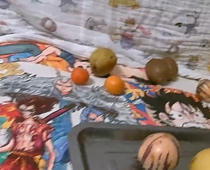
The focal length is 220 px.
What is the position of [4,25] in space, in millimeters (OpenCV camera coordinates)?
(-220, -141, 450)

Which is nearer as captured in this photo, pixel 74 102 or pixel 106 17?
pixel 74 102

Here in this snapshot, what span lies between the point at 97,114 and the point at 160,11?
323 mm

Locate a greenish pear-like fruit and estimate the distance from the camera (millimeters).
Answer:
(102, 61), 434 millimeters

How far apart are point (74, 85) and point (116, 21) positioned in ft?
0.628

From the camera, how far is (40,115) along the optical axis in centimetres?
27.2

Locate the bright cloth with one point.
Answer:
(4, 125)

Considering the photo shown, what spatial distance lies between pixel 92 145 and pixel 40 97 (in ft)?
0.363

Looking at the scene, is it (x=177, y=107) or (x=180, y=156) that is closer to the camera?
(x=180, y=156)

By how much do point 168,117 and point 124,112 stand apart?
84 millimetres

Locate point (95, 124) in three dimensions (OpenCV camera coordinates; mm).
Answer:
(-12, 51, 286)

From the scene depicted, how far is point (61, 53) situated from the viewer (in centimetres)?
48.0

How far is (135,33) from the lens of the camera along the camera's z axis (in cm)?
51.3

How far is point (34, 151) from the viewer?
0.230m

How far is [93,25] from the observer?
48.6 centimetres

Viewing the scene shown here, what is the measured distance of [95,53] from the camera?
44.5cm

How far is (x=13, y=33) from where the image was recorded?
46.0cm

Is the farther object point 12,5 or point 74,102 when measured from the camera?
point 12,5

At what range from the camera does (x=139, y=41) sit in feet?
1.728
